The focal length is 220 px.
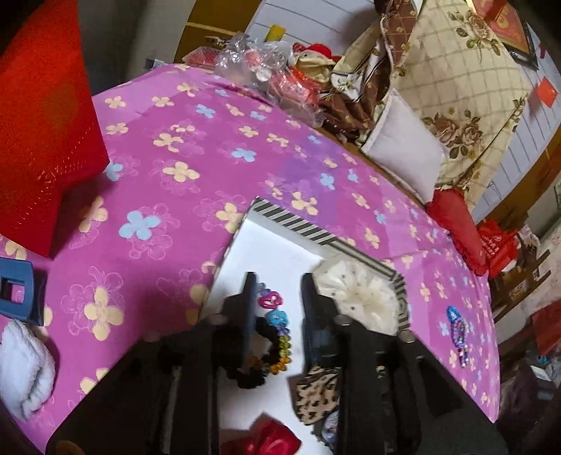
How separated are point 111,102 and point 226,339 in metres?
0.420

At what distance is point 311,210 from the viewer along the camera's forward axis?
1.026 ft

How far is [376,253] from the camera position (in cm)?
32.4

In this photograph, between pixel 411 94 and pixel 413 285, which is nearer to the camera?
pixel 413 285

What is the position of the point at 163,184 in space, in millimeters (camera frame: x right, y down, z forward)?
(-132, -52, 222)

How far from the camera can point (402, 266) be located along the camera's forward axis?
1.110 feet

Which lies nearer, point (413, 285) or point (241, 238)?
point (241, 238)

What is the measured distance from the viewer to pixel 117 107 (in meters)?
0.249

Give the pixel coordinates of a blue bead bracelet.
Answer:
[458, 333]

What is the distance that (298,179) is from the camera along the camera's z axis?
0.346 m

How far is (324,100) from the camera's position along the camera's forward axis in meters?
0.658

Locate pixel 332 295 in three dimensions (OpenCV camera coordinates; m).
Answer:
(0.054, 0.065, 0.199)

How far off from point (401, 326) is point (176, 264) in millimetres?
264

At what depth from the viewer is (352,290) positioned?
0.208 metres

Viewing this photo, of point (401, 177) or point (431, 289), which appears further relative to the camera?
point (401, 177)

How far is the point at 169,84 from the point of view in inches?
12.90

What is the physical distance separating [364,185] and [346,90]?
1.488 feet

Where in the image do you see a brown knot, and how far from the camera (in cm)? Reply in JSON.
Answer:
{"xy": [316, 396], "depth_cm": 13.8}

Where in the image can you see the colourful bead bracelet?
[277,333]

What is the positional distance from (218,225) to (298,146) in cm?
28.2
